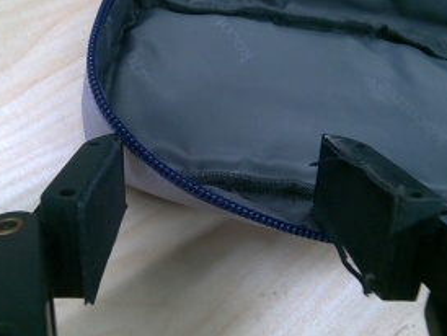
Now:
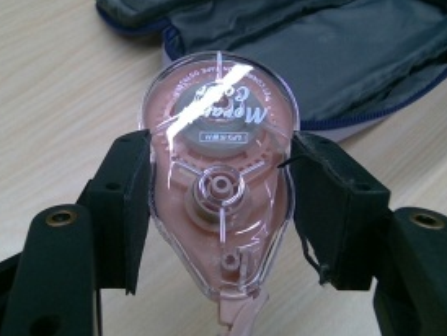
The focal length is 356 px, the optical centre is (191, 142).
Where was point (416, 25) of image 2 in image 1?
out of view
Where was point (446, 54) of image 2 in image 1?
out of view
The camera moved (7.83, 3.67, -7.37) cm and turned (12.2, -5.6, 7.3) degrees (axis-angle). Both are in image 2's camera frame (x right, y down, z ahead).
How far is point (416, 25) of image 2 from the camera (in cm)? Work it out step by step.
Match in image 1: out of view, so can't triangulate
Depth: about 25.4 cm
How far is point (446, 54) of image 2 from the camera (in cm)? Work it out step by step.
Match in image 1: out of view, so can't triangulate
Depth: about 21.8 cm
